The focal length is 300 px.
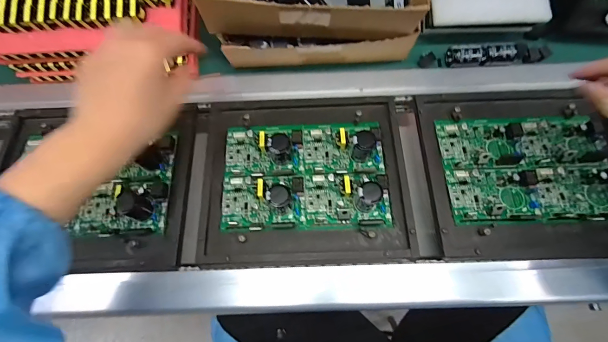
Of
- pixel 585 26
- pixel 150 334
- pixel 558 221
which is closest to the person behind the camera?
pixel 558 221

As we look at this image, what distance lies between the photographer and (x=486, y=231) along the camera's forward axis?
36.4 centimetres

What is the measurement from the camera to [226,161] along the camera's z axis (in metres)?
0.421

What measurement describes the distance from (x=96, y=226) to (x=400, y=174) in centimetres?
40.4

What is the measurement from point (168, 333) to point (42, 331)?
3.081 feet

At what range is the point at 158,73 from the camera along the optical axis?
0.262 m

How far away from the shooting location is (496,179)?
0.403m

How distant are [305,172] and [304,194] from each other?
0.032 m

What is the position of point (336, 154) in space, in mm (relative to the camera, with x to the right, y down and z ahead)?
(46, -24, 421)

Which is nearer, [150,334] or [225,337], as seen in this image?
[225,337]

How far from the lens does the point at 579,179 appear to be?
0.401 meters

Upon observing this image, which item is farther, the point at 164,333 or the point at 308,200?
the point at 164,333

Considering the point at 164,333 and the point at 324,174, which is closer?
the point at 324,174

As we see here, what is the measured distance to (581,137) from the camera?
16.43 inches

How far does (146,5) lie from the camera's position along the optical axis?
1.292 ft

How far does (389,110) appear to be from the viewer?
43.6cm

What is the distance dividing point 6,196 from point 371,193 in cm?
32.2

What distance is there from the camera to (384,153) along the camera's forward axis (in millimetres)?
423

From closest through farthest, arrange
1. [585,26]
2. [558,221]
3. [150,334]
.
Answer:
[558,221]
[585,26]
[150,334]

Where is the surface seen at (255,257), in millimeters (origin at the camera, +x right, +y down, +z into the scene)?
(-59, 106, 368)

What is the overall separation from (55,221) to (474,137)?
0.478 m

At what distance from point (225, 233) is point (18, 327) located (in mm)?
197

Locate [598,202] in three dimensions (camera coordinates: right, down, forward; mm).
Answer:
(383, 41, 392)
